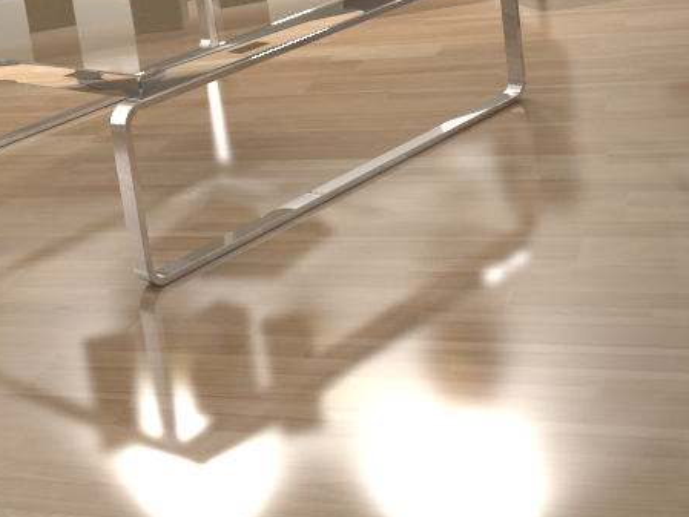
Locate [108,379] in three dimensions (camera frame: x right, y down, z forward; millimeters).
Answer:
(-236, 121, 1368)

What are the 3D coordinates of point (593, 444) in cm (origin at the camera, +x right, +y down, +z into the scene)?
(20, 15, 118)

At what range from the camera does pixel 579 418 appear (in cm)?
122

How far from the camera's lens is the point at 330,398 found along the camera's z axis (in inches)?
50.9

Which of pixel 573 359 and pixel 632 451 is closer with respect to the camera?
pixel 632 451

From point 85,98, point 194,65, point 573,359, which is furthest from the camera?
point 85,98

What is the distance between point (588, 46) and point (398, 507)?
1370 mm

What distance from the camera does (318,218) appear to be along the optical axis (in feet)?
5.63

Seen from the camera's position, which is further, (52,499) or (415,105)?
(415,105)

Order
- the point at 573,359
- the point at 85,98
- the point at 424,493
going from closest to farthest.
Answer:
the point at 424,493, the point at 573,359, the point at 85,98

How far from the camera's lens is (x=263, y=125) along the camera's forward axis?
6.93ft

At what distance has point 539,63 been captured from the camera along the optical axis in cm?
226

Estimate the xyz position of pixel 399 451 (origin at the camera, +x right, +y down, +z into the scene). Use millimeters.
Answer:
(44, 159, 1196)

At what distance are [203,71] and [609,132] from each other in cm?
63

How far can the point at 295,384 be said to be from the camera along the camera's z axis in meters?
1.32

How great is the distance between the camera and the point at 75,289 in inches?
62.5

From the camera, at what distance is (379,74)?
2.31 meters

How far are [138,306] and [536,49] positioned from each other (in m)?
1.07

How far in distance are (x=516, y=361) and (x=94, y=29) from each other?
749 millimetres

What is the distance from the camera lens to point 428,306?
1.45 meters

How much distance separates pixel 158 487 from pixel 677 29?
1500 mm

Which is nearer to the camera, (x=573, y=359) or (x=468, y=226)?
(x=573, y=359)

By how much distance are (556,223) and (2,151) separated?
96 centimetres
